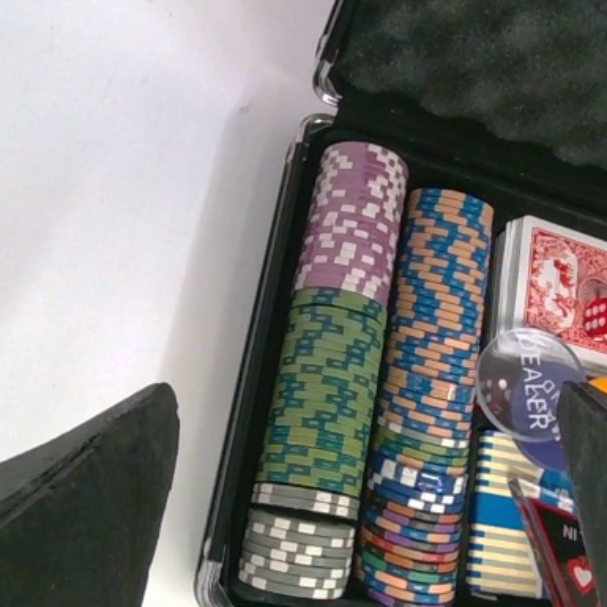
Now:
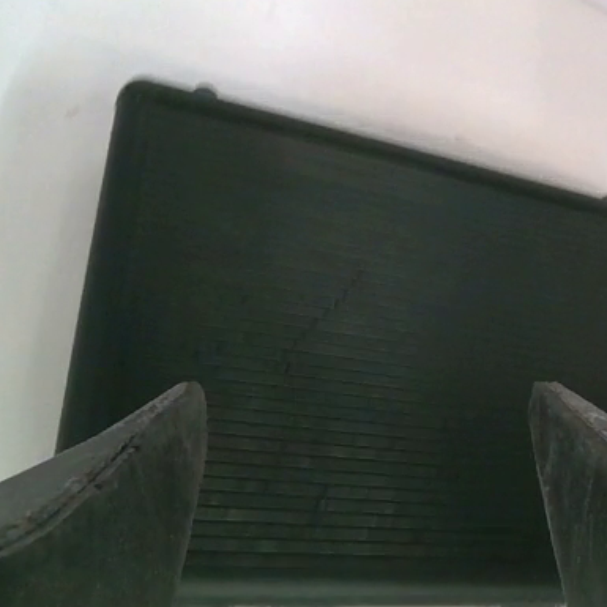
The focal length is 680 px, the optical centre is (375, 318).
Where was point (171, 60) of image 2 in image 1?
hidden
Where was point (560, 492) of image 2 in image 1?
on the gripper
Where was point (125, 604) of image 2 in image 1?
on the gripper
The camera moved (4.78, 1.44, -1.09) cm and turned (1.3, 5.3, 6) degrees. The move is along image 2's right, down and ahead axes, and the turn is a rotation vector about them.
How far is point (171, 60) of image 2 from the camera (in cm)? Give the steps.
Match in image 1: hidden, so can't triangulate
Estimated depth ~ 36.1 cm
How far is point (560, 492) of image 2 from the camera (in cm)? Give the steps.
Match in image 1: it moves with the camera, so can't triangulate
Estimated depth ~ 12.8 cm
